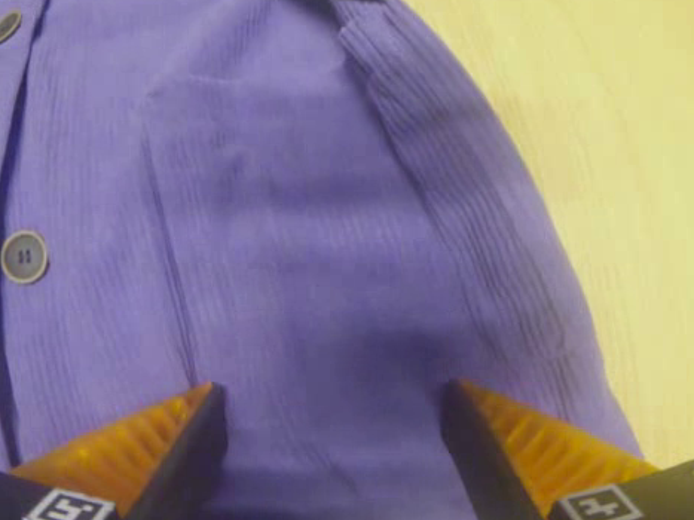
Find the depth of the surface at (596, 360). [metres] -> 0.141 m
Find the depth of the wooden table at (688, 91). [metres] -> 0.175 m
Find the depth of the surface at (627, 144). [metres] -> 0.167 m
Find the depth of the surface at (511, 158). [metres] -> 0.146 m
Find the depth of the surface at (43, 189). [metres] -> 0.150 m
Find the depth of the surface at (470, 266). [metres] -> 0.150 m
